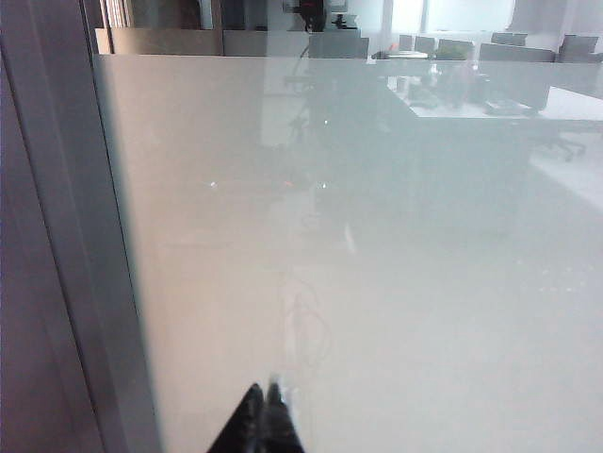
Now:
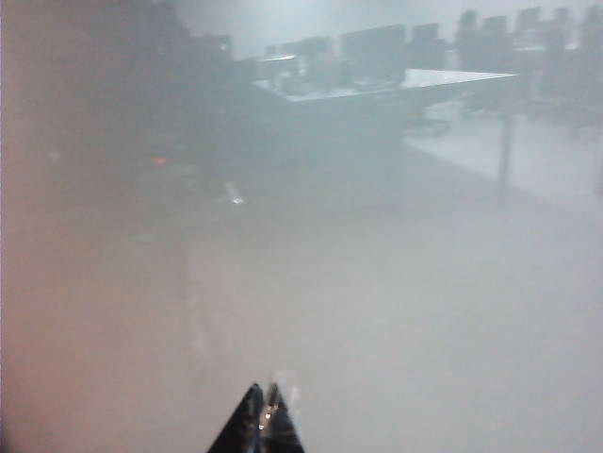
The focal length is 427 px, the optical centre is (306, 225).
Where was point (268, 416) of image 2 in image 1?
on the gripper
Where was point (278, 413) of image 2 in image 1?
on the gripper
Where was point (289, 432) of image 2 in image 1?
on the gripper
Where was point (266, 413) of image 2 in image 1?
on the gripper
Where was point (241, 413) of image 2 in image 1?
on the gripper
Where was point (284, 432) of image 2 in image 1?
on the gripper
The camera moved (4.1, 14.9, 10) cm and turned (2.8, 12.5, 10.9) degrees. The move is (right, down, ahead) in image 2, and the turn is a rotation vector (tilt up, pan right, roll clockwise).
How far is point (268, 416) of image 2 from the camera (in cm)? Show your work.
In image 1: it moves with the camera, so can't triangulate
Estimated depth ≈ 8.4 cm
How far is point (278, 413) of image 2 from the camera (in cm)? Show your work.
In image 1: it moves with the camera, so can't triangulate
Estimated depth ≈ 8.4 cm
